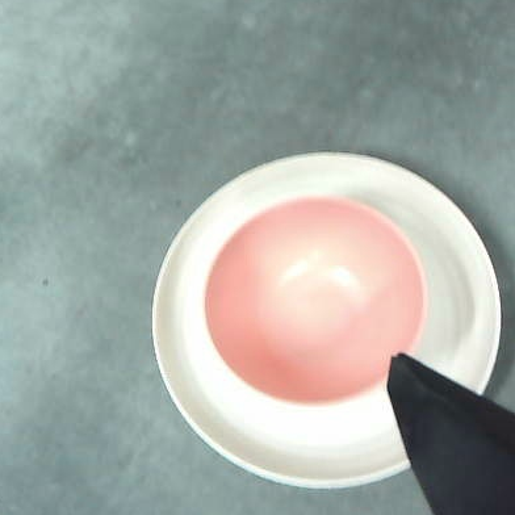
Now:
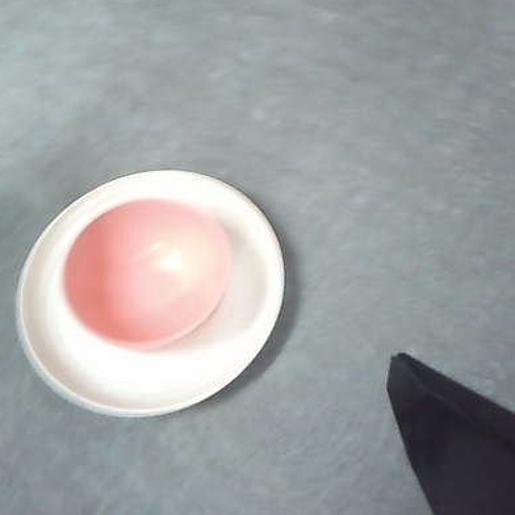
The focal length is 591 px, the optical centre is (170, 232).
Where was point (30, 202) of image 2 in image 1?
[31, 166]
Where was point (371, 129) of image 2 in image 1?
[376, 12]
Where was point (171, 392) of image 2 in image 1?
[186, 337]
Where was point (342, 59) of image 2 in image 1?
out of view
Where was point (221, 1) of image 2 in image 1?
out of view
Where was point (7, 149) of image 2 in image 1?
[2, 116]
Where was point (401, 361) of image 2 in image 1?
on the gripper
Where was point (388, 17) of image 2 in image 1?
out of view
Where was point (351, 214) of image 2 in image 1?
[362, 113]
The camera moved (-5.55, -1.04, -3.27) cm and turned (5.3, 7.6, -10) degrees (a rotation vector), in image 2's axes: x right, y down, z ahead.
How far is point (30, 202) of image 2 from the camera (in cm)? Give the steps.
Same point in image 1: (31, 166)
Lens distortion: small
With the camera's turn undone = (31, 166) rotated by (-5.3, -7.6, 10) degrees = (-44, 188)
Parallax in x = -44 - 30 = -74 px
Pixels from centre = -44 - 170 = -214 px
Depth = (focal length * move right - pixels from centre * move ahead) / parallax = (591 * (-5.55) - (-214) * (-3.27)) / (-74) = (-3280.05 - 699.78) / (-74) = -3979.83 / (-74) = 53.8 cm
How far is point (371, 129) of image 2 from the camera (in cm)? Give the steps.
Same point in image 1: (376, 12)
Lens distortion: small
With the camera's turn undone = (376, 12) rotated by (-5.3, -7.6, 10) degrees = (315, 109)
Parallax in x = 315 - 371 = -56 px
Pixels from centre = 315 - 170 = 145 px
Depth = (focal length * move right - pixels from centre * move ahead) / parallax = (591 * (-5.55) - 145 * (-3.27)) / (-56) = (-3280.05 - (-474.15)) / (-56) = -2805.9 / (-56) = 50.1 cm
